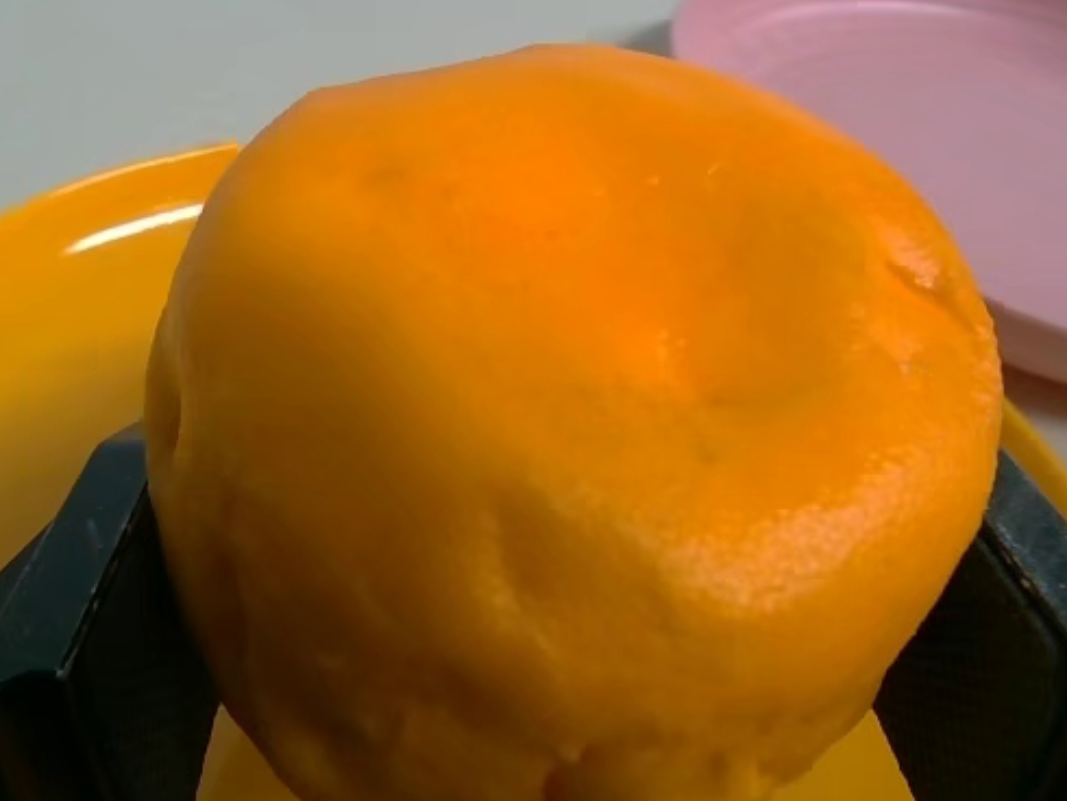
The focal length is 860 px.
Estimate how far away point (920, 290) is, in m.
0.06
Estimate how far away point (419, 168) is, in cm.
6.3
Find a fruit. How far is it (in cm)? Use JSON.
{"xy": [578, 447], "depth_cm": 5.4}
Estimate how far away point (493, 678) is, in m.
0.05
